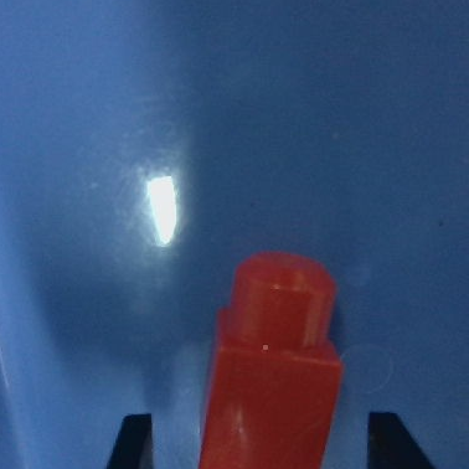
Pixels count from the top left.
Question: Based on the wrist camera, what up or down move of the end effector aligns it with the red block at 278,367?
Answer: Up by 2.7 cm

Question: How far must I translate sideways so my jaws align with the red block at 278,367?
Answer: Right by 0.4 cm

